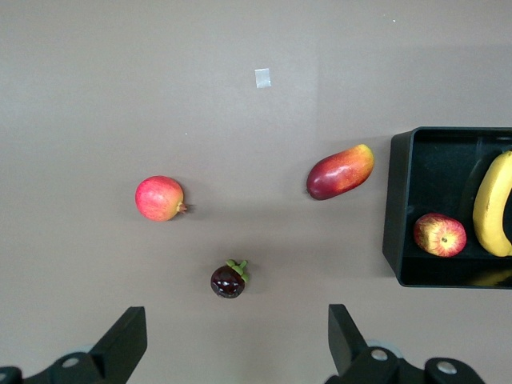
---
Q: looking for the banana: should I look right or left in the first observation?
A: right
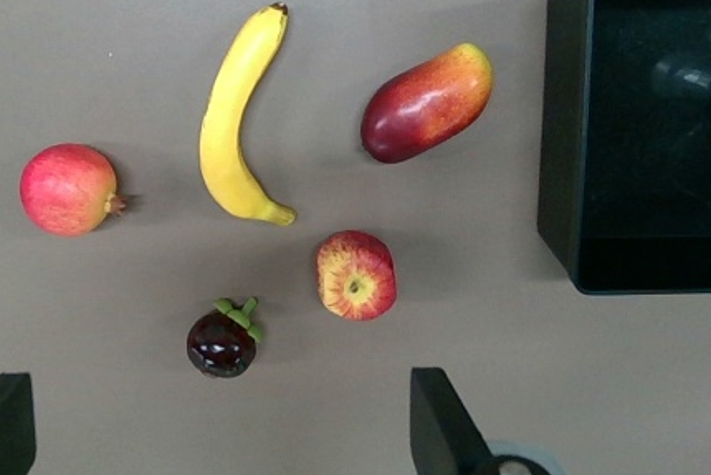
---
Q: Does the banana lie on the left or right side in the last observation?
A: left
